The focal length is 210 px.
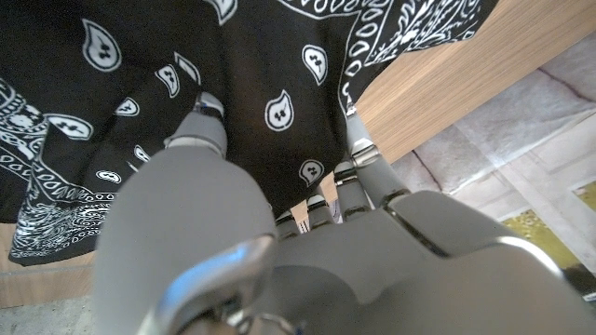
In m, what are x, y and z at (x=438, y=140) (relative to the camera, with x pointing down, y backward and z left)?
(-0.055, -0.372, -0.260)

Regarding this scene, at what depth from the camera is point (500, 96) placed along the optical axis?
0.32 m

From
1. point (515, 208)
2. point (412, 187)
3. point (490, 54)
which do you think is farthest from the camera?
point (412, 187)

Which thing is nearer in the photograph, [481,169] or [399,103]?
[399,103]

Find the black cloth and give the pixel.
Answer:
(250, 84)

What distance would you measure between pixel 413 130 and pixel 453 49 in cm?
12.2

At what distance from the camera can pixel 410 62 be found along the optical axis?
8.62 inches

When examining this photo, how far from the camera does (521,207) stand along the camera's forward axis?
0.935 feet

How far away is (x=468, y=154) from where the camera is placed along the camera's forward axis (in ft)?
1.10

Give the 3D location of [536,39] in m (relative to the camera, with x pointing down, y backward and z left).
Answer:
(-0.146, -0.247, -0.289)

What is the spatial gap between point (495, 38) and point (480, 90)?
8.9 cm

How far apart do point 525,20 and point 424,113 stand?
0.395 ft

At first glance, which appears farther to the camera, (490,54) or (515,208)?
(515,208)

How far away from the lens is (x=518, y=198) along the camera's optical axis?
0.946ft

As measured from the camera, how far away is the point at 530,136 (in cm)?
29.0

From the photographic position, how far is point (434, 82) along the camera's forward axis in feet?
0.83

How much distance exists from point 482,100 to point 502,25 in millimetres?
132

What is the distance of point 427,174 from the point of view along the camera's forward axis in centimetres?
37.4
